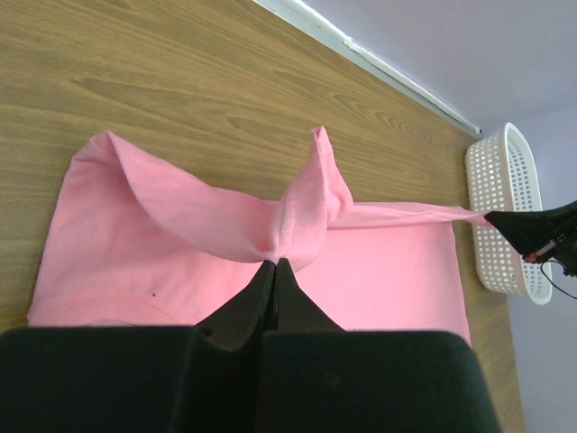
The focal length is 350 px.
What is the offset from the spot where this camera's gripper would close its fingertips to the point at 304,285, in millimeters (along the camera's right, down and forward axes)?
(19, 47, 202)

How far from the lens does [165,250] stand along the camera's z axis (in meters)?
0.26

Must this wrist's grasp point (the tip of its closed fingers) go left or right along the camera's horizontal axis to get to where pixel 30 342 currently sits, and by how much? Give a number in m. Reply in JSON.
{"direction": "left", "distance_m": 0.019}

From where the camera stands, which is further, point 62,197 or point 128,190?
point 128,190

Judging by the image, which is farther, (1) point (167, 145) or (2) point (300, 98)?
(2) point (300, 98)

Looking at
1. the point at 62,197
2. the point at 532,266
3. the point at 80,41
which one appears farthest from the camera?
the point at 532,266

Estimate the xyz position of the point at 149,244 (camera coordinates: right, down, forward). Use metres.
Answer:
(-0.100, 0.016, 0.248)

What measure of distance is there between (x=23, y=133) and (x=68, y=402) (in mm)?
236

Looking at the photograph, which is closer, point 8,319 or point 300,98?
point 8,319

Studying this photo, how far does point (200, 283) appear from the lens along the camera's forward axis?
0.888 ft

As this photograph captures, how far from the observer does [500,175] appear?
0.65 metres

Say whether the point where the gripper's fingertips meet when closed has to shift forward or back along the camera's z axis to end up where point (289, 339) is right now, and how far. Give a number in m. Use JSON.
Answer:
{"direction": "back", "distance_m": 0.116}

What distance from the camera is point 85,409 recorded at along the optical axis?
0.097ft

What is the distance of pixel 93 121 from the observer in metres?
0.23

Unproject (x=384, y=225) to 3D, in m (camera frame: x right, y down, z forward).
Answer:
(0.124, 0.005, 0.471)

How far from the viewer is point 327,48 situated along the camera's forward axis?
1.453 feet

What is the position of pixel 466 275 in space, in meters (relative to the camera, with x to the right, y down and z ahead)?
(0.331, 0.102, 0.661)

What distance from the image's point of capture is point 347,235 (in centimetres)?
41.2

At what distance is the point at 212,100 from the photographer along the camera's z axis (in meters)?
0.31

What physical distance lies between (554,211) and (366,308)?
1.080ft

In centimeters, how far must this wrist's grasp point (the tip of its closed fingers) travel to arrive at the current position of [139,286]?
13.5

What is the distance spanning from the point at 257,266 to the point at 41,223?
0.16 metres

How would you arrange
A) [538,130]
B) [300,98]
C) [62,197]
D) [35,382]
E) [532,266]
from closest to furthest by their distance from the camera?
[35,382] → [62,197] → [300,98] → [532,266] → [538,130]

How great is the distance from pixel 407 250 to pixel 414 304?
77 millimetres

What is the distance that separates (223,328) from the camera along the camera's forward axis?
0.08m

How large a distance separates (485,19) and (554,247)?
335 millimetres

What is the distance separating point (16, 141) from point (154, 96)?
0.10 meters
